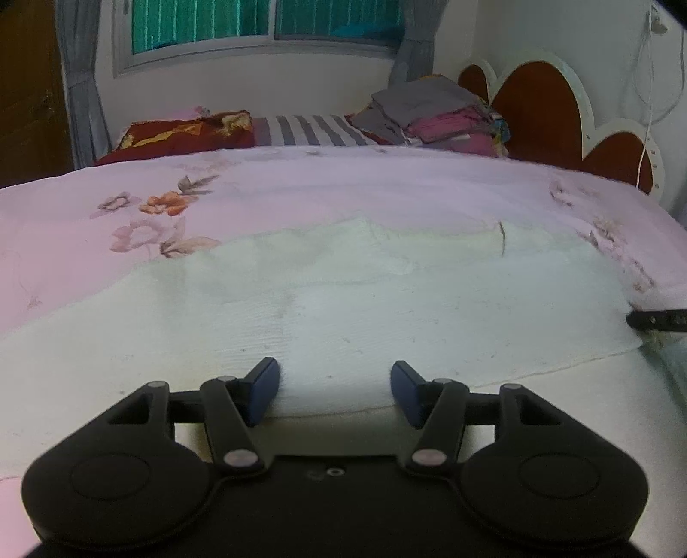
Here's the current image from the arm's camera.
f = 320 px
depth of the pink floral bedspread located at [279, 189] ... 11 inches.
the point at [448, 204] z distance from camera ... 12 inches.
farther object (the headboard located at [541, 107] | the point at [276, 415]) ... The headboard located at [541, 107].
